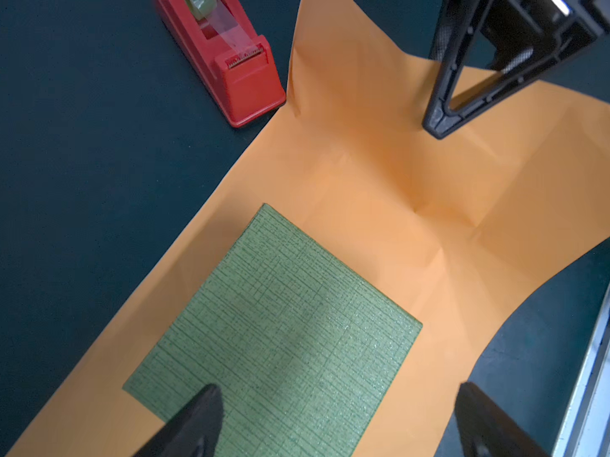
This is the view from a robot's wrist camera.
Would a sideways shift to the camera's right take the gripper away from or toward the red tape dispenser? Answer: Away from.
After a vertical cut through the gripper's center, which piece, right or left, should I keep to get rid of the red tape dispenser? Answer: Right.
